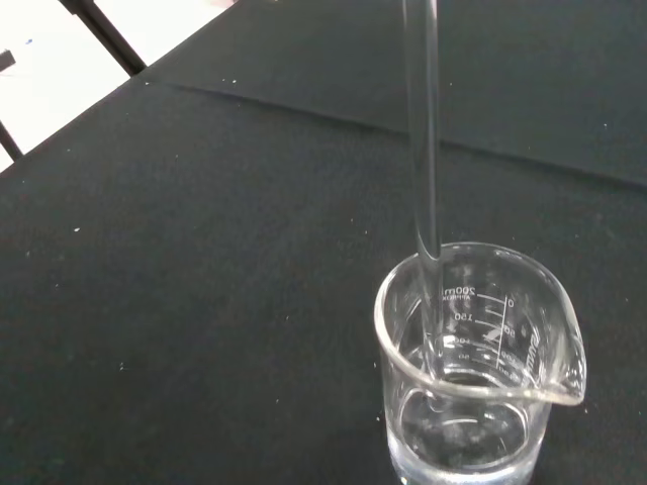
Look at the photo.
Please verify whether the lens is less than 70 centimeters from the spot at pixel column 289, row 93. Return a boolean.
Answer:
true
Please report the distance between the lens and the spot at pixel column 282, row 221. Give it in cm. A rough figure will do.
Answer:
approx. 40 centimeters
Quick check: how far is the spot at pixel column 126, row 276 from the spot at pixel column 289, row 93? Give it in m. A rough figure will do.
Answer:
approx. 0.22 meters
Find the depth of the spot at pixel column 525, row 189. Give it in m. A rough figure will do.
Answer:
approx. 0.40 meters
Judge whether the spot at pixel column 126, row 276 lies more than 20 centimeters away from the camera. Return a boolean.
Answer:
true
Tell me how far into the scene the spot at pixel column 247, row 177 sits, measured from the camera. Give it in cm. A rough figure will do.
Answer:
approx. 44 centimeters
